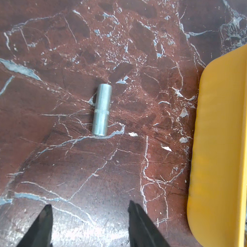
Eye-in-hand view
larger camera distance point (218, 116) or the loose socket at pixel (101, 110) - Point (218, 116)
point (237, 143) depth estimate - 0.18 metres
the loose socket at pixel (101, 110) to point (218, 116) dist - 0.13 metres
